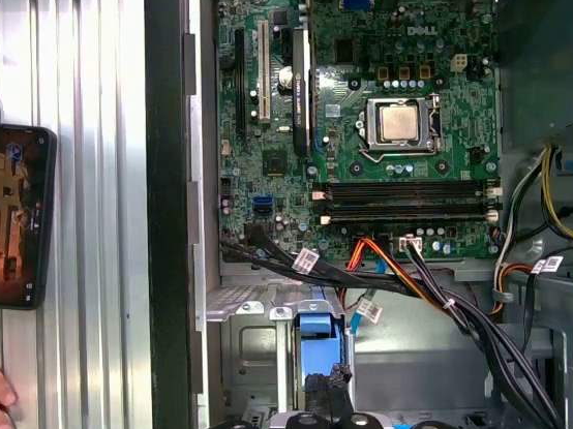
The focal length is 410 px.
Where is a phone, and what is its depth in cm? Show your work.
Pixel: (12, 216)
Edge pixels: (13, 125), (13, 307)
Span in the image = 307 - 125 = 182 px
Real span ≈ 16.4 cm
Distance = focal length * real span / span in the image = 410 * 16.4 / 182 = 36.9 cm
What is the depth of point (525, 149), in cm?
35.3
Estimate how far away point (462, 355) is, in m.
0.374
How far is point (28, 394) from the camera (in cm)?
37.6
